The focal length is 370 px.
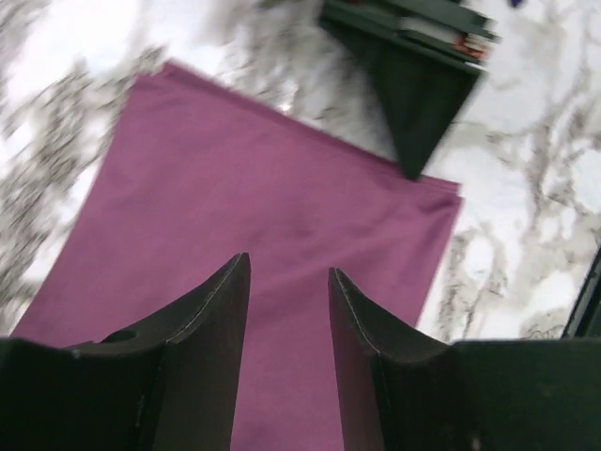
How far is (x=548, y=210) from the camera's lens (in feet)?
0.978

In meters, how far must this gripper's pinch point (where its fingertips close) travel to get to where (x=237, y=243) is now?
0.116

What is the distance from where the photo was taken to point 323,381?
0.847ft

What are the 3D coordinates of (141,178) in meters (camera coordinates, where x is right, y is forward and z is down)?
(-0.111, 0.252, -0.036)

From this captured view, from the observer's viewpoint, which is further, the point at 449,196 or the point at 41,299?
the point at 449,196

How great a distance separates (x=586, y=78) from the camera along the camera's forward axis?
310 millimetres

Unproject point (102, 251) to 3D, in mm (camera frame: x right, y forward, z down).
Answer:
(-135, 246, 14)

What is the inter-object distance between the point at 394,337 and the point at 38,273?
253 mm

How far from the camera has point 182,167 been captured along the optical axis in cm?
25.7

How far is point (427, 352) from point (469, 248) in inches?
9.63

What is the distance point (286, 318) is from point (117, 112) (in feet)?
0.608

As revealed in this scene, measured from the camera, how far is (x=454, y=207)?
0.283m

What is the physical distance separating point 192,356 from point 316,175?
209 millimetres

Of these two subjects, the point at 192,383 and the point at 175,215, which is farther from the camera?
the point at 175,215

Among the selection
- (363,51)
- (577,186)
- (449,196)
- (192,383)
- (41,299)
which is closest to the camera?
(192,383)

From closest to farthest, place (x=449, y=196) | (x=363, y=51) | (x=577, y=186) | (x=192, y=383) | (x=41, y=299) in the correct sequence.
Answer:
(x=192, y=383)
(x=363, y=51)
(x=41, y=299)
(x=449, y=196)
(x=577, y=186)

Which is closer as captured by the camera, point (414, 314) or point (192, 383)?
point (192, 383)

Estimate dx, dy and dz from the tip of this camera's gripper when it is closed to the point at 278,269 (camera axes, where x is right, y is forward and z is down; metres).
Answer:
(-0.011, 0.110, 0.009)

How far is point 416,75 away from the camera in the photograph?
0.711 feet

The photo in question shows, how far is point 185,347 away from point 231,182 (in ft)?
0.651

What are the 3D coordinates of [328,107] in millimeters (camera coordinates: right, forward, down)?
(19, 275, -92)

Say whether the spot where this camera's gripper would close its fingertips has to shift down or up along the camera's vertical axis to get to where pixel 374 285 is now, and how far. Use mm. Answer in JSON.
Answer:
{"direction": "down", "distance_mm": 21}

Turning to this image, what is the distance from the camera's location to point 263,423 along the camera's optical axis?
0.248 m

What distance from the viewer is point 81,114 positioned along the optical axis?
24.9 cm

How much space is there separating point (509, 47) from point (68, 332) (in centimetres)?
39.7

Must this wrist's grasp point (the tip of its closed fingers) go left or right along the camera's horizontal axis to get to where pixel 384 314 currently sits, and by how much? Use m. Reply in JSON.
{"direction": "right", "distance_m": 0.027}

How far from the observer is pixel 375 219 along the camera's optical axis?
26.8cm
